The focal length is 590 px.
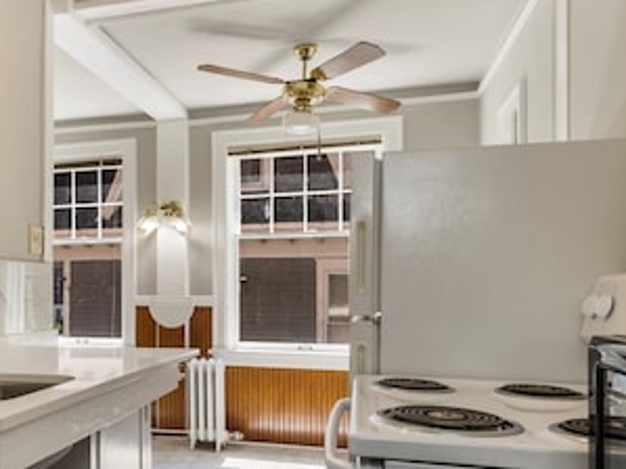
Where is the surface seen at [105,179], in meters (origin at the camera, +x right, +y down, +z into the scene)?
(-1.72, -0.46, 4.66)

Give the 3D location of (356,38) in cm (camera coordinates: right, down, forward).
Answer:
(19, -106, 350)

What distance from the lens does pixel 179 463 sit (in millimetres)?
3675

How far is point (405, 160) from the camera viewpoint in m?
2.06

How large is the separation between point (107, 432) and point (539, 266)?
1.50 metres

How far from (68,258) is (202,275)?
1.18m

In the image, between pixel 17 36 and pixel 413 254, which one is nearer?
pixel 413 254

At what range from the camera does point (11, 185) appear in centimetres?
235

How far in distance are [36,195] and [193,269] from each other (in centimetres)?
201

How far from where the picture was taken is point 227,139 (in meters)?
4.56

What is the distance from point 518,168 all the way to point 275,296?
271 cm

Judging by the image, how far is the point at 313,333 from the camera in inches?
176

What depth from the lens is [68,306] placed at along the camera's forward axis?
4.54 metres

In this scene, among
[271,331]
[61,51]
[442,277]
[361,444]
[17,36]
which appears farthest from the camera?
[271,331]

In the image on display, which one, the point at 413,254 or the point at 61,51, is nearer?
the point at 413,254

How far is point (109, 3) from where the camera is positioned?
280 cm

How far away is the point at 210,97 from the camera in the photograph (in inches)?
169

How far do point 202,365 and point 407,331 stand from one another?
2500 mm

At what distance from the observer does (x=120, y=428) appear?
2017mm

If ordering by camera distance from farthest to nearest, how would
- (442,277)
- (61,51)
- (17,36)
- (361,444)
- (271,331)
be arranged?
1. (271,331)
2. (61,51)
3. (17,36)
4. (442,277)
5. (361,444)

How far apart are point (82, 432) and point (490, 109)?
3440 millimetres

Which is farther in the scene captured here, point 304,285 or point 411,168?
point 304,285

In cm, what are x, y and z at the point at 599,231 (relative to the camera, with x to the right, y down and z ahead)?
(82, 1, 203)
